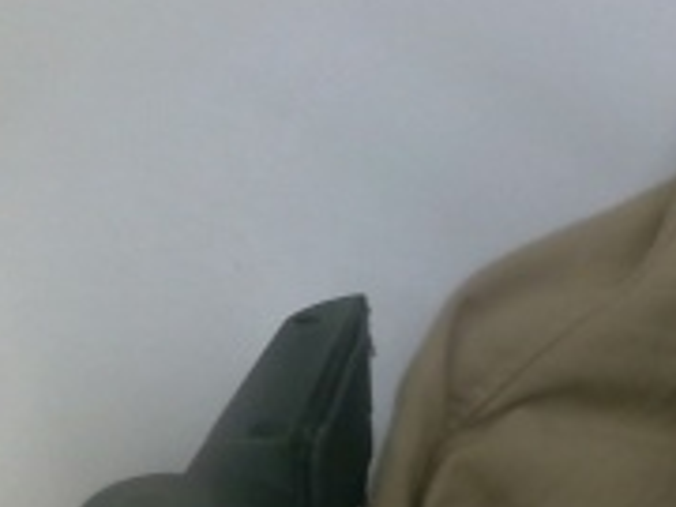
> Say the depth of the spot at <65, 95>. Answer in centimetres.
15.3 centimetres
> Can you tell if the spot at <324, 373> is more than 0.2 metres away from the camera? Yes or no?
no
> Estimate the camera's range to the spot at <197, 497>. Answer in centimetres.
6.7 centimetres
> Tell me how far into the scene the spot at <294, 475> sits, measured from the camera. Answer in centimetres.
7.1 centimetres
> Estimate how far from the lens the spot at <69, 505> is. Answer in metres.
0.112 metres
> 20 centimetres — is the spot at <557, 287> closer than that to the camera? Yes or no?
yes
